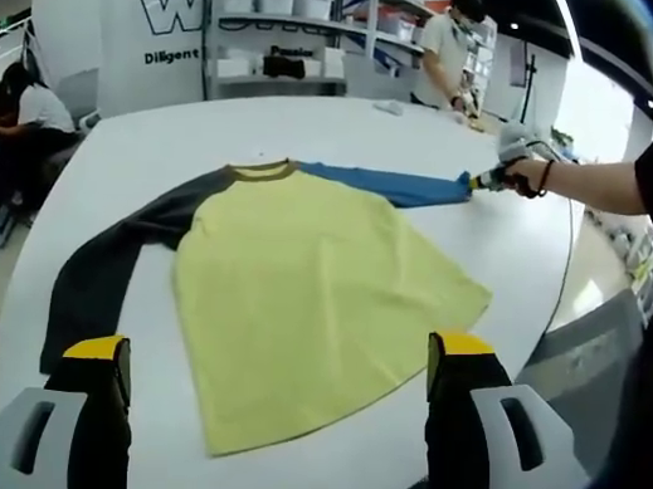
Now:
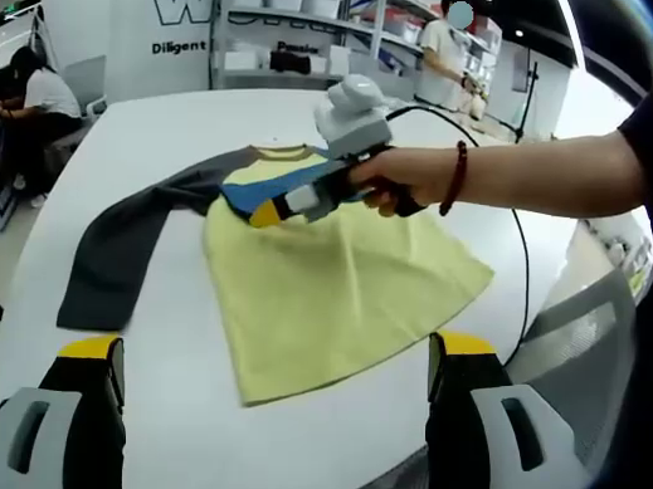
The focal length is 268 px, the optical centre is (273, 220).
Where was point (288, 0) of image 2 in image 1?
[279, 4]
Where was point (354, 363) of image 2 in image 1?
[326, 412]
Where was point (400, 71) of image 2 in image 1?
[396, 70]
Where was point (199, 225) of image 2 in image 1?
[169, 261]
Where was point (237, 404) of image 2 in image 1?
[204, 454]
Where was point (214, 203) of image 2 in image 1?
[186, 234]
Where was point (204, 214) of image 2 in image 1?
[174, 248]
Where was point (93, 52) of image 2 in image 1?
[86, 64]
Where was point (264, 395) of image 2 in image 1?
[232, 446]
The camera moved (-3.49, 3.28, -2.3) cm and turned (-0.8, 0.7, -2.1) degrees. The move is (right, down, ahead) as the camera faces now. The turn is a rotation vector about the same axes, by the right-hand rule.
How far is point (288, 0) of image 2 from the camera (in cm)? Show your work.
In image 1: (279, 4)
Lens distortion: too large to triangulate
Depth by eye ≈ 162.4 cm
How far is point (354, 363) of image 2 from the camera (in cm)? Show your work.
In image 1: (326, 412)
Lens distortion: too large to triangulate
Depth by eye ≈ 20.3 cm
